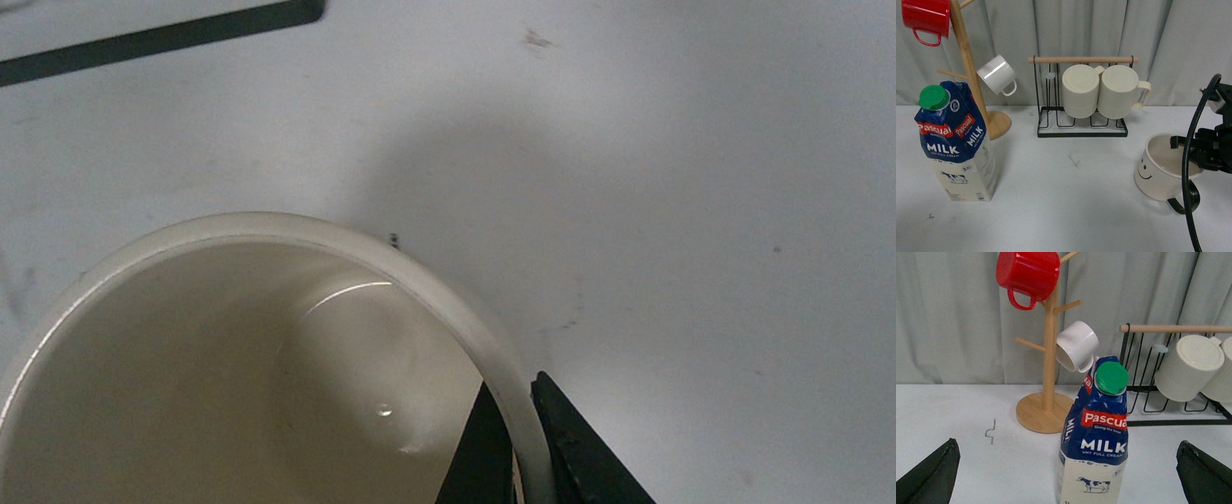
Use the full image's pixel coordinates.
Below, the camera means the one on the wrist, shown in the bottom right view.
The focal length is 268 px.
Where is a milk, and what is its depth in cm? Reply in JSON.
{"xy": [1094, 453], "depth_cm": 27.2}
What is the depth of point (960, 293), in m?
0.486
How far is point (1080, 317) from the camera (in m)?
0.512
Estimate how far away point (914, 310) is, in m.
0.511
